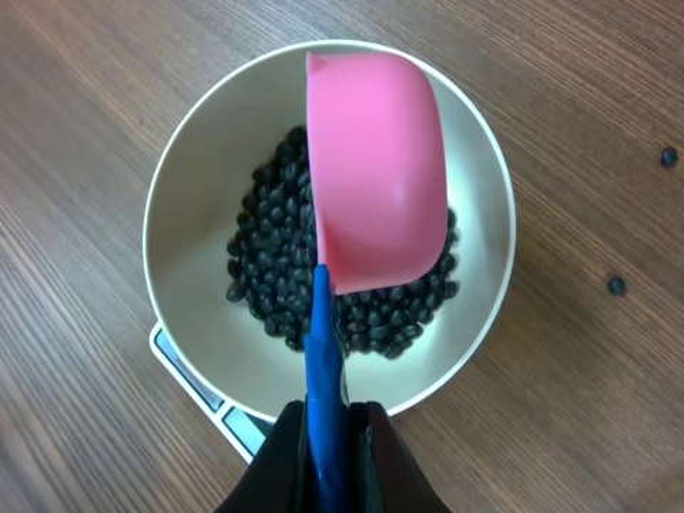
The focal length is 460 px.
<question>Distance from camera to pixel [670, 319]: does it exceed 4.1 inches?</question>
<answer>yes</answer>
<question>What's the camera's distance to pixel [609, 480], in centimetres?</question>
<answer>24.9 centimetres</answer>
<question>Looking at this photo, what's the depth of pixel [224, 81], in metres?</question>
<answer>0.215 metres</answer>
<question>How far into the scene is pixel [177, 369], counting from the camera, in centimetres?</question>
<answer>30.8 centimetres</answer>
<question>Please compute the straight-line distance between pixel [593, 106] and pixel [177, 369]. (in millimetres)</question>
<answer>305 millimetres</answer>
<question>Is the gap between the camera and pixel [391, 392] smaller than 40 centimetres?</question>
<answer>yes</answer>
